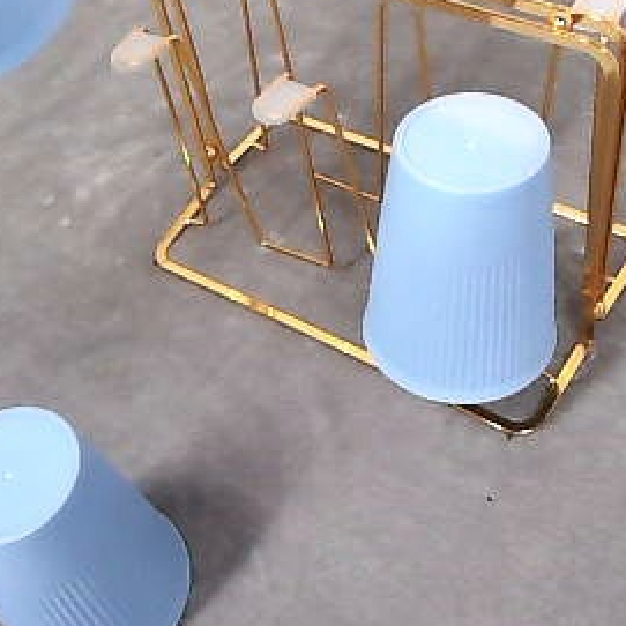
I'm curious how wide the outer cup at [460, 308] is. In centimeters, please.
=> My estimate is 6.4 cm.
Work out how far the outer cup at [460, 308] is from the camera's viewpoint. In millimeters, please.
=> Roughly 386 mm from the viewpoint.
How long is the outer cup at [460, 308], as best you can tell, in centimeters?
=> Looks like 12.2 cm.
